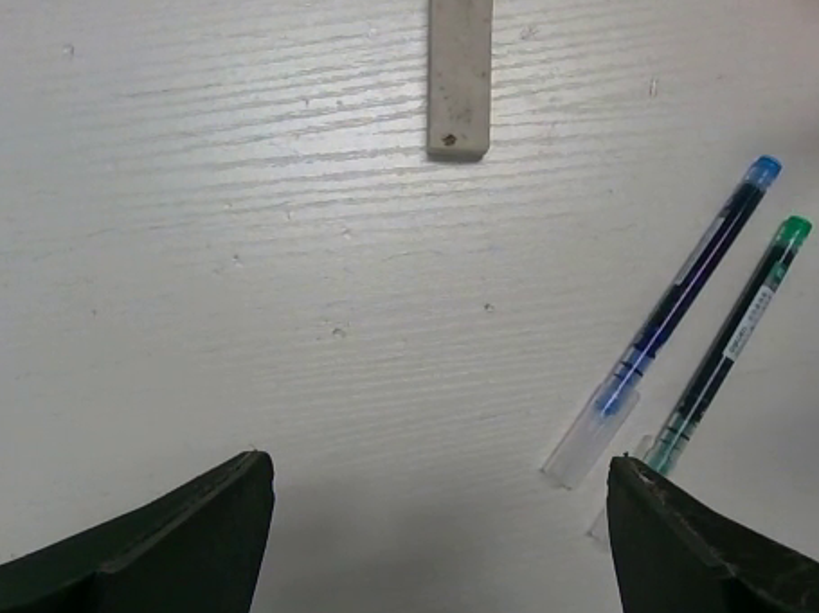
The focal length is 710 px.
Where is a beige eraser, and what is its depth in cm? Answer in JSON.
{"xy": [461, 2], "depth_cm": 23.0}
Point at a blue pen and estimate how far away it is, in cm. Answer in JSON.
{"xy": [612, 401], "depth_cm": 26.1}
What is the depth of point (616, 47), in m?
0.249
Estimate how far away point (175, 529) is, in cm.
10.2
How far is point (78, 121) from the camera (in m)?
0.228
